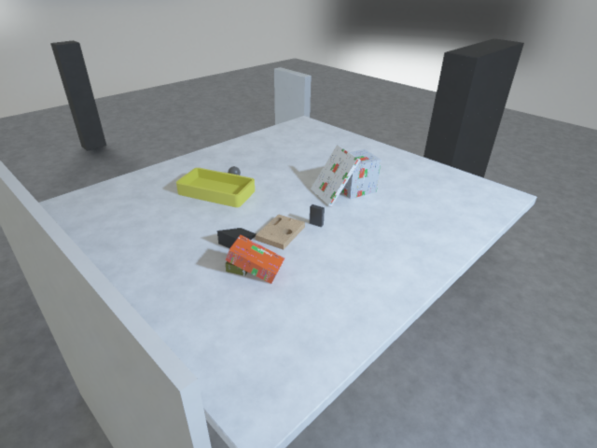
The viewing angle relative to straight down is 56 degrees.
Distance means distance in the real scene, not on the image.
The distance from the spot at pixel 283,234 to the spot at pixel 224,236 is 15.5 centimetres.
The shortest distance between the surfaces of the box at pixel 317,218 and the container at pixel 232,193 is 22.4 centimetres.
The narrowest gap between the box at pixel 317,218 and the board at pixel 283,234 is 2.1 centimetres.
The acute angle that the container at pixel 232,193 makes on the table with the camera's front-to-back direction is 70 degrees.
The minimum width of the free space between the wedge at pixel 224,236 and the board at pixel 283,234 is 1.0 centimetres.
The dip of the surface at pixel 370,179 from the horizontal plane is 90 degrees.
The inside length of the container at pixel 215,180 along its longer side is 20.7 centimetres.
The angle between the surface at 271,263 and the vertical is 69 degrees.
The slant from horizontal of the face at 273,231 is 0 degrees.
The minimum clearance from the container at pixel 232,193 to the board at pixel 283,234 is 13.5 centimetres.
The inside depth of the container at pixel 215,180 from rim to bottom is 3.4 centimetres.
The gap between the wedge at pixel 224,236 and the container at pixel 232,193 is 10.8 centimetres.
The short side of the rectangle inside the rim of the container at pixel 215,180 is 10.6 centimetres.
